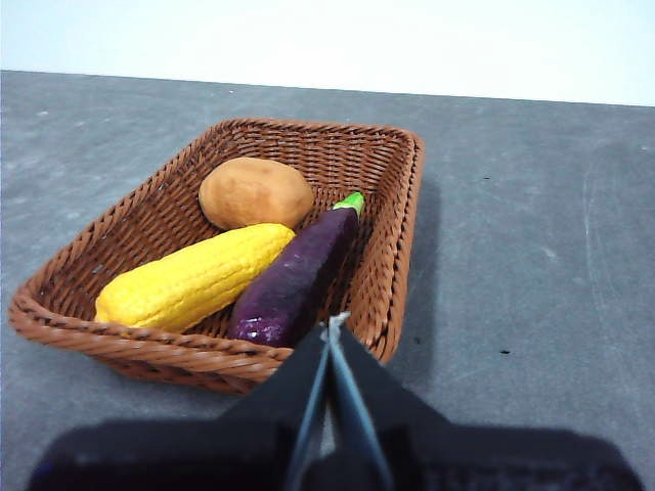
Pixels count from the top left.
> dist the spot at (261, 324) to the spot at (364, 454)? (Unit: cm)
15.2 cm
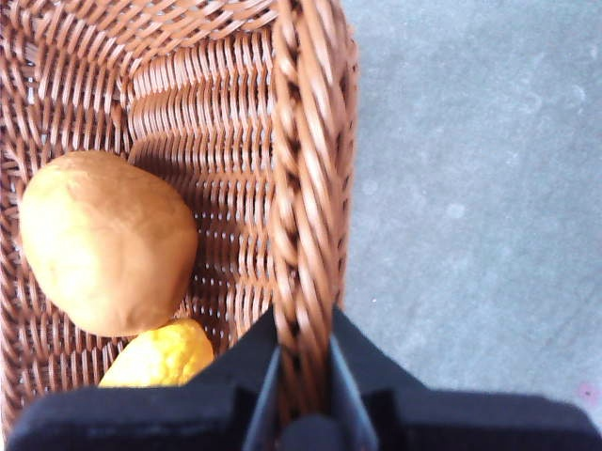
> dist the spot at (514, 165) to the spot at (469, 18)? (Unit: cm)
11.6 cm
